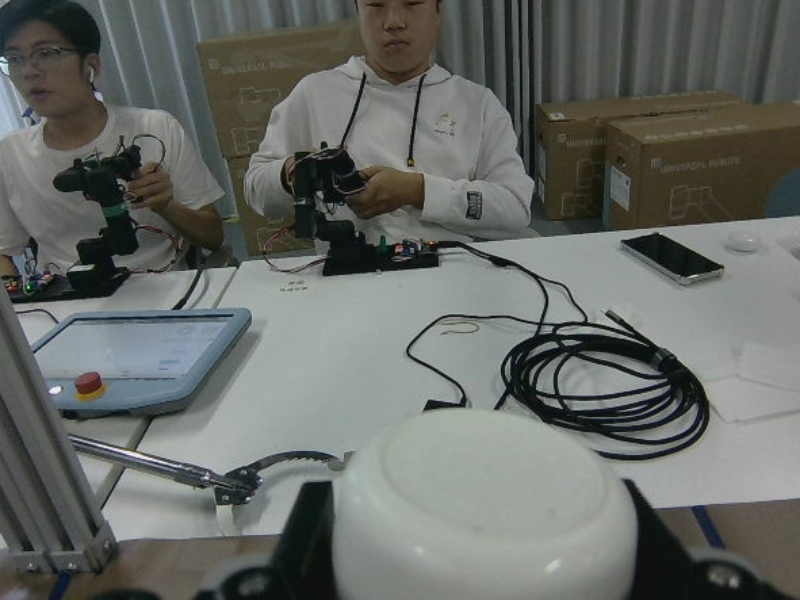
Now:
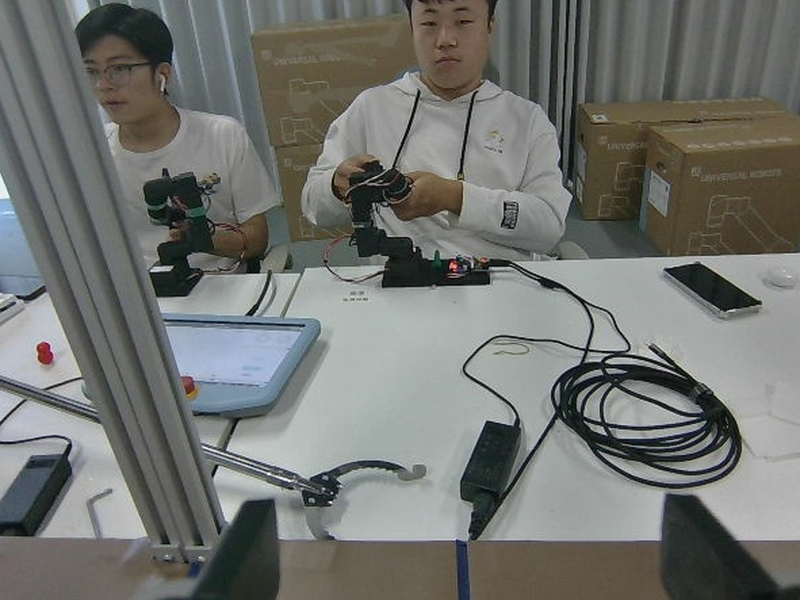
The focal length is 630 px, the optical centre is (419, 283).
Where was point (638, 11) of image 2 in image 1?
[589, 9]
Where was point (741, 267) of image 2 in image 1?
[701, 235]
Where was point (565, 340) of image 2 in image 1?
[517, 315]
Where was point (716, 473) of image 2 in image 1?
[683, 441]
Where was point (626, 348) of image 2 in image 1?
[582, 320]
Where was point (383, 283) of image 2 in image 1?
[325, 271]
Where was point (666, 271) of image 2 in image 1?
[623, 243]
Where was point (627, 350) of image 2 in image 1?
[583, 321]
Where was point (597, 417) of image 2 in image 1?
[551, 390]
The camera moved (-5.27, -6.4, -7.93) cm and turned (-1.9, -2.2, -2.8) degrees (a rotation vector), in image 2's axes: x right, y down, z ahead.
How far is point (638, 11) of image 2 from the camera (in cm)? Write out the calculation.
In image 1: (589, 9)
Lens distortion: small
With the camera's turn undone = (589, 9) rotated by (1.9, 2.2, 2.8) degrees = (632, -10)
Parallax in y = -10 - 11 = -21 px
Pixels from centre = -10 - 283 = -293 px
Depth = (focal length × move down - pixels from centre × move ahead) / parallax = (630 × (-6.4) - (-293) × (-7.93)) / (-21) = (-4032 - 2323.49) / (-21) = -6355.49 / (-21) = 302.6 cm
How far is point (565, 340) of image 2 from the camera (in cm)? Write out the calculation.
In image 1: (517, 315)
Lens distortion: small
With the camera's turn undone = (517, 315) rotated by (1.9, 2.2, 2.8) degrees = (541, 300)
Parallax in y = 300 - 340 = -40 px
Pixels from centre = 300 - 283 = 17 px
Depth = (focal length × move down - pixels from centre × move ahead) / parallax = (630 × (-6.4) - 17 × (-7.93)) / (-40) = (-4032 - (-134.81)) / (-40) = -3897.19 / (-40) = 97.4 cm
